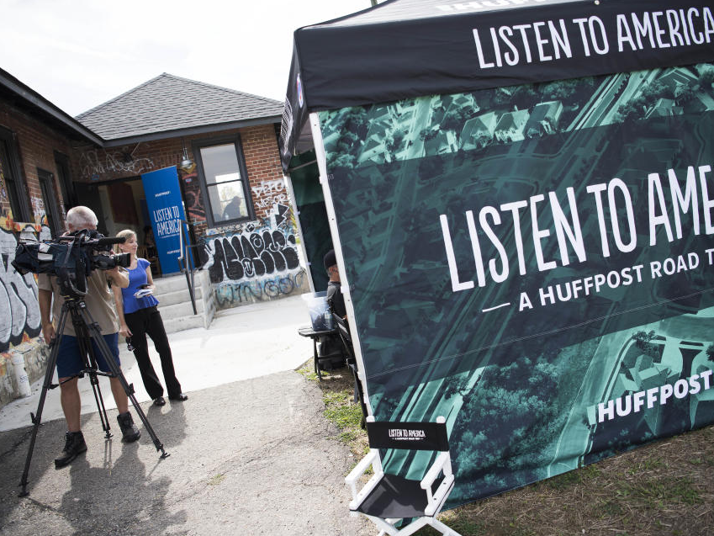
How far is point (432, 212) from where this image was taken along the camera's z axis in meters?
2.59

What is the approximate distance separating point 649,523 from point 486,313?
4.15ft

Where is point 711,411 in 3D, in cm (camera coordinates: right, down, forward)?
(227, 92, 291)

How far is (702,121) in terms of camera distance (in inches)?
113

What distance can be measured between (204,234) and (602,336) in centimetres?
940

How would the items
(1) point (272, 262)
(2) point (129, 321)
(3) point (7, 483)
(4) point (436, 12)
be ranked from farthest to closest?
(1) point (272, 262) → (2) point (129, 321) → (3) point (7, 483) → (4) point (436, 12)

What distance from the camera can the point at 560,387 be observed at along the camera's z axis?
107 inches

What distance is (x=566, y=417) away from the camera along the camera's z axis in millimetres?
2727

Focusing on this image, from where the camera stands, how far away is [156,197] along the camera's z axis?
10510 mm

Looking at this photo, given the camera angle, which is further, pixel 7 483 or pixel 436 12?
pixel 7 483

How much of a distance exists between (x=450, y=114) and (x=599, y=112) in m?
0.94

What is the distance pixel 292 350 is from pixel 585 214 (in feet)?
14.5

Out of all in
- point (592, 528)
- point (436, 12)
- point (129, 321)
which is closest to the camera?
point (592, 528)

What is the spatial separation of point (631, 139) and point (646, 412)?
5.52 ft

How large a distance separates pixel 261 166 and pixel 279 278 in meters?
2.64

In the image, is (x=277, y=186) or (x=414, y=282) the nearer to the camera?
(x=414, y=282)

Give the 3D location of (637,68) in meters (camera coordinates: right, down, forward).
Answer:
(1.68, -1.20, 2.74)

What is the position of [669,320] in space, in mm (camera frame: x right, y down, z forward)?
(1952, 326, 2851)

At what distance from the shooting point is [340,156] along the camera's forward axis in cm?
252

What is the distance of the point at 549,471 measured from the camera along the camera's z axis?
2.69 metres

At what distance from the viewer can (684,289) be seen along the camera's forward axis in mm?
2876

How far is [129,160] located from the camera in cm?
1078

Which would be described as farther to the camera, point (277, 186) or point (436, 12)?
point (277, 186)
